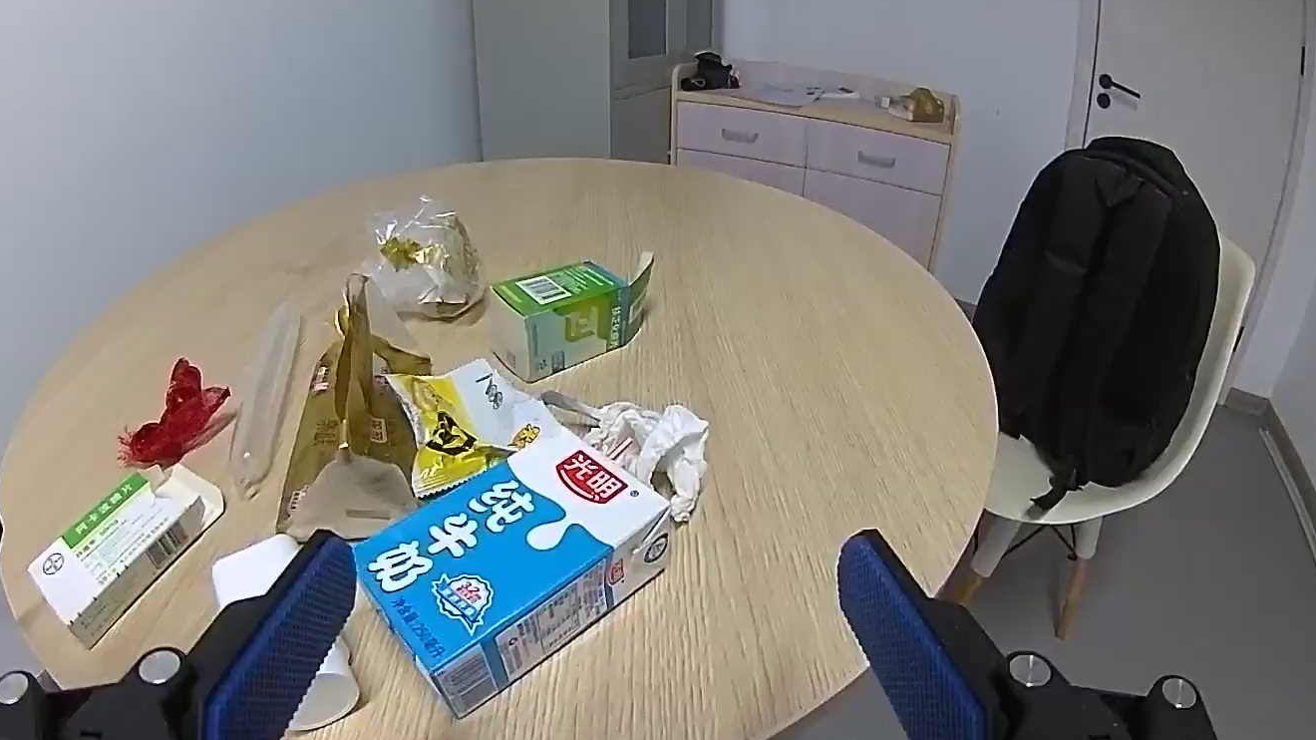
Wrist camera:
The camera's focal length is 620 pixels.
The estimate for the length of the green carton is 0.101 m.
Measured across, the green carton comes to 0.060 m.
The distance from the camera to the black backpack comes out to 0.580 m.
